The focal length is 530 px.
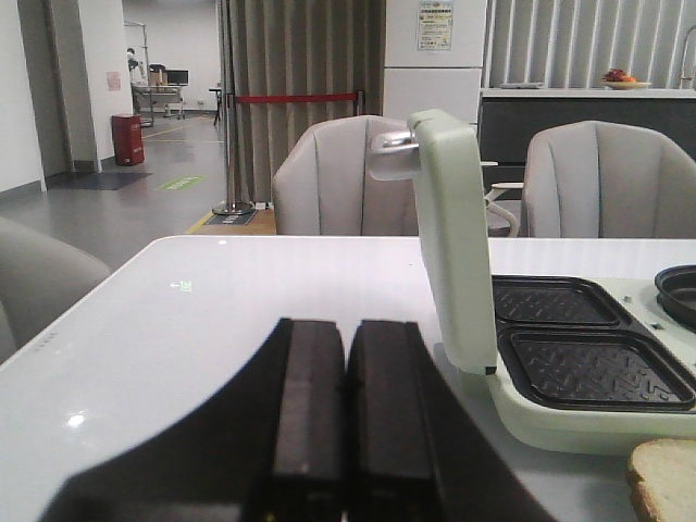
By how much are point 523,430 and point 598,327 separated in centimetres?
15.8

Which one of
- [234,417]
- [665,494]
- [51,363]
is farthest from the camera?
[51,363]

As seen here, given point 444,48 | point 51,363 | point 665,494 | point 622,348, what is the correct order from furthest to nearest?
point 444,48
point 51,363
point 622,348
point 665,494

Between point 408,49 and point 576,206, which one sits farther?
point 408,49

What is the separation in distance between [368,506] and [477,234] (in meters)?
0.262

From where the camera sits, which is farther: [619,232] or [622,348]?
[619,232]

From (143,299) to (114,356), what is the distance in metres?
0.143

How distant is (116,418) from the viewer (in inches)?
17.32

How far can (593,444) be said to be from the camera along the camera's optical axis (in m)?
0.362

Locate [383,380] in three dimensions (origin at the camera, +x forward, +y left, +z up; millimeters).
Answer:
(92, -6, -25)

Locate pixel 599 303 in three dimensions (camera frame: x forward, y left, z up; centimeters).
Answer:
(53.0, -24.7, -6.6)

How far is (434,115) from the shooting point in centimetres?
41.2

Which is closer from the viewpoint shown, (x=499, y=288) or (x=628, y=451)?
(x=628, y=451)

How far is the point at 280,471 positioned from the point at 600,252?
0.883m

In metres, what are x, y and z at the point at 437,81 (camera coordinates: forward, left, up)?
(3.046, -0.505, 0.888)

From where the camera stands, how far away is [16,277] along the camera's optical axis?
687mm

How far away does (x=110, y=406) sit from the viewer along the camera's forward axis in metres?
0.455

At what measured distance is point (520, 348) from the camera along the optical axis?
447mm

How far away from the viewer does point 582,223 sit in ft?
4.403

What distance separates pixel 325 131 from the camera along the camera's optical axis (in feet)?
4.729

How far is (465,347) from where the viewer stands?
343 mm

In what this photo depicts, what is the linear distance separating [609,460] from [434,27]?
2934mm

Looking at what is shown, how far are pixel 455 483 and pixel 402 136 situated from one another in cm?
41.8
